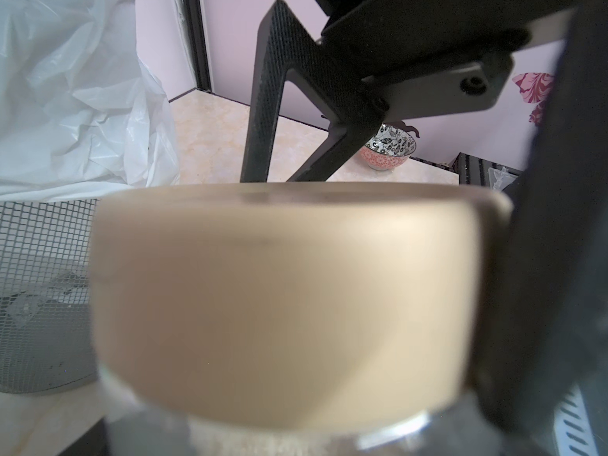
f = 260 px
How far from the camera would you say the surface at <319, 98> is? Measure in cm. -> 10.4 cm
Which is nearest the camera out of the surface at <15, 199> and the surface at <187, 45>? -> the surface at <15, 199>
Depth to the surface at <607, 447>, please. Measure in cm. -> 27.4 cm
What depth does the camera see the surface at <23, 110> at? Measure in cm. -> 10.2 cm
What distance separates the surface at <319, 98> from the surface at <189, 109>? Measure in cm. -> 64.3 cm
